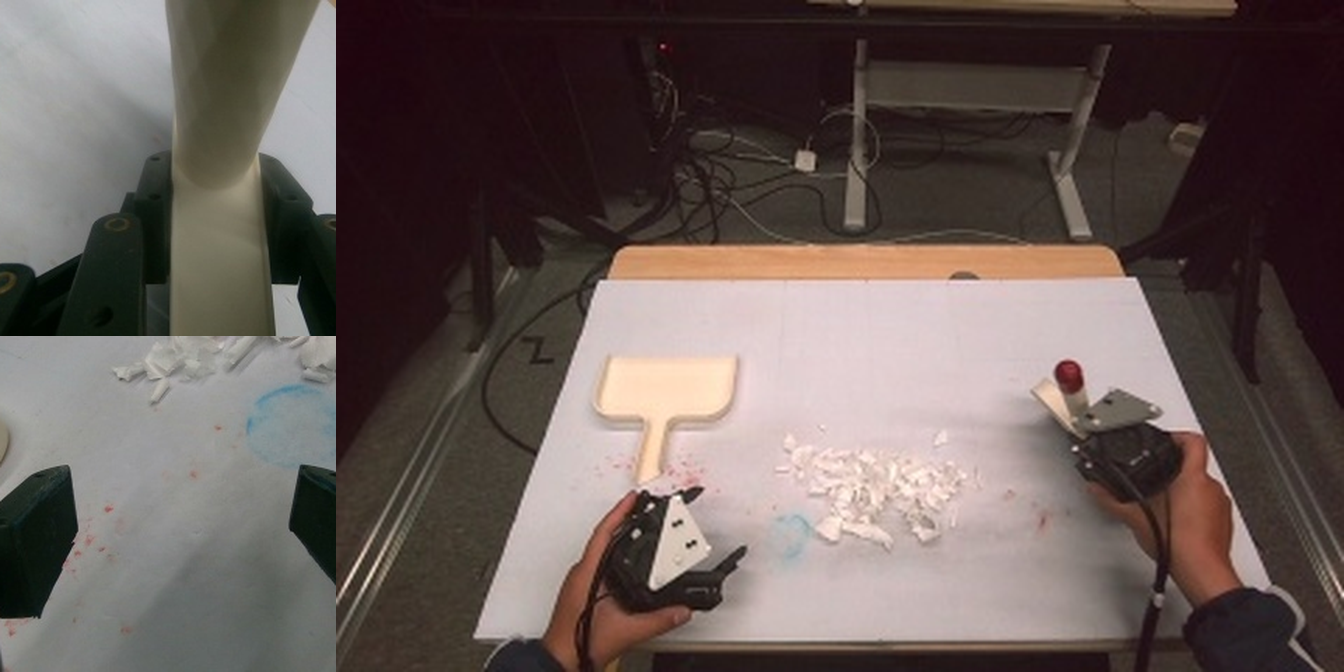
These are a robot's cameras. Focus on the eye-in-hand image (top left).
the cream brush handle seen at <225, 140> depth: 0.078 meters
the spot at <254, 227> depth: 0.083 meters
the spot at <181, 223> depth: 0.086 meters
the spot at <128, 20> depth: 0.193 meters
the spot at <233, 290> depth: 0.074 meters
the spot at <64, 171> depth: 0.148 meters
